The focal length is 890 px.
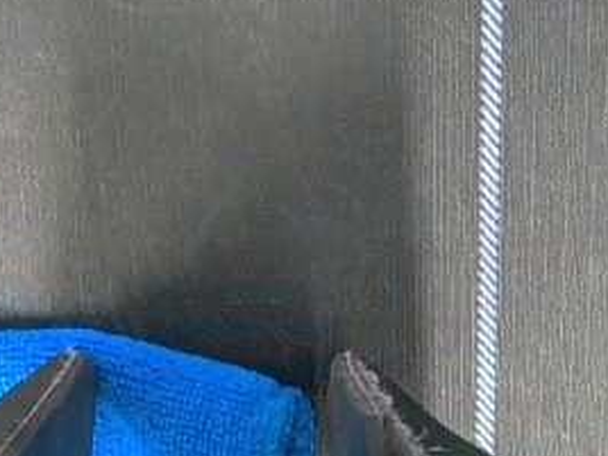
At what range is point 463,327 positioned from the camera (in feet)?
0.489

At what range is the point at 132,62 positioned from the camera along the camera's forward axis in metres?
0.144

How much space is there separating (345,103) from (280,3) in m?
0.019

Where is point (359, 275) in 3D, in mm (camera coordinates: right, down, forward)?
(9, 8, 149)

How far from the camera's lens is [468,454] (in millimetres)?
101

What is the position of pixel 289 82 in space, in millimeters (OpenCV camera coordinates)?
(-3, -23, 143)

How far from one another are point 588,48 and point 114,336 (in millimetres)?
89

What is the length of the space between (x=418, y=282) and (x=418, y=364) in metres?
0.014

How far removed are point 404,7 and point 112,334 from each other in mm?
72

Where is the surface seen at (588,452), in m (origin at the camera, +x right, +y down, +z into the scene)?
(0.048, 0.038, 0.152)

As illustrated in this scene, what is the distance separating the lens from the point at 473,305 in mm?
148

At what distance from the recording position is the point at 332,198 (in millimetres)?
146

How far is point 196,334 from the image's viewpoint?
0.152 meters

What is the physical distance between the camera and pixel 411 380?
151 millimetres

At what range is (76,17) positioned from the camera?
14.4cm

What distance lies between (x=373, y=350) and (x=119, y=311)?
44 millimetres

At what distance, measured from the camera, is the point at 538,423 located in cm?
15.1
